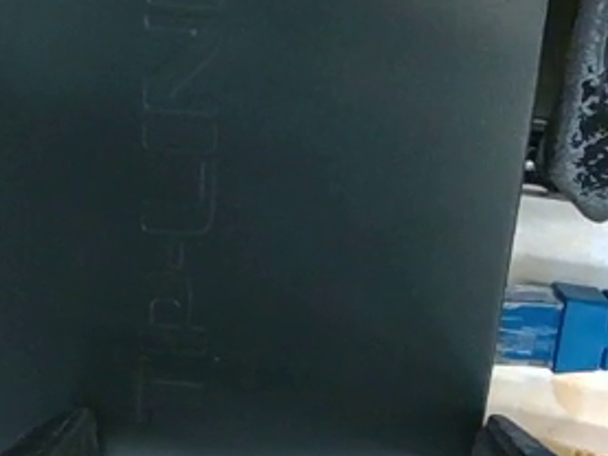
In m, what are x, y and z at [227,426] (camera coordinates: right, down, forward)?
(-0.012, 0.031, 0.145)

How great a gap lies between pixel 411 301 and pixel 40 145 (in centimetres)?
5.8

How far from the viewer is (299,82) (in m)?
0.133

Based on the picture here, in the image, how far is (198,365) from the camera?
14.3 centimetres

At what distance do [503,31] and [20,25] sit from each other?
65 millimetres

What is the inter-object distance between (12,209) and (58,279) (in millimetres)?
12

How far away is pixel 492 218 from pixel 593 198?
0.051 feet

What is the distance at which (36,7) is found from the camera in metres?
0.131

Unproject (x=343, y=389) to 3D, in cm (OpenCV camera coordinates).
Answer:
(0.6, 2.5, 14.3)

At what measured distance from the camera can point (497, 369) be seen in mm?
172

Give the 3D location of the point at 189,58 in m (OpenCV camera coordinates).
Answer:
(-0.016, -0.023, 0.132)

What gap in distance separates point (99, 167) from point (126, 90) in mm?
12

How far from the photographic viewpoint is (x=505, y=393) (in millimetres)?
173

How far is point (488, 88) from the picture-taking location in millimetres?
132

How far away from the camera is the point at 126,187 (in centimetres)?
13.7

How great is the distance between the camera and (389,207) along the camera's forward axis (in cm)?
13.6

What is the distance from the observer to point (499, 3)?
0.424 feet

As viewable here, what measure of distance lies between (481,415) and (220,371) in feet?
0.133
